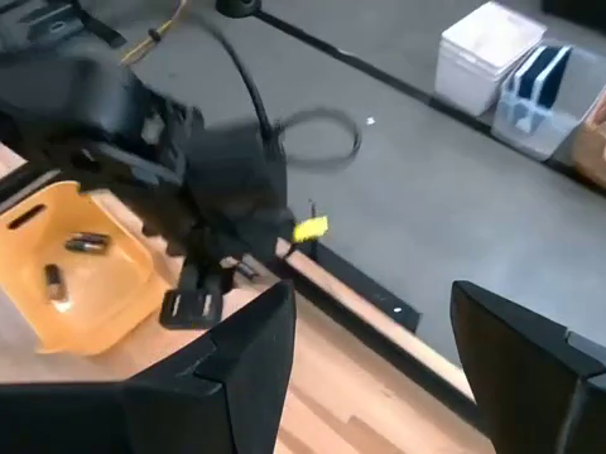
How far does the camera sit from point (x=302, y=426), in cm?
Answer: 44.9 cm
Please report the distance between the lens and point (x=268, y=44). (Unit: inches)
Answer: 87.1 in
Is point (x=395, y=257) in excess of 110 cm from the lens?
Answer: yep
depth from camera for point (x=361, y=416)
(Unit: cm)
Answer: 44.9 cm
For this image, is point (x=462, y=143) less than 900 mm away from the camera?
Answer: nope
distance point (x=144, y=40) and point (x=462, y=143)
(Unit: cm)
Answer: 172.4 cm
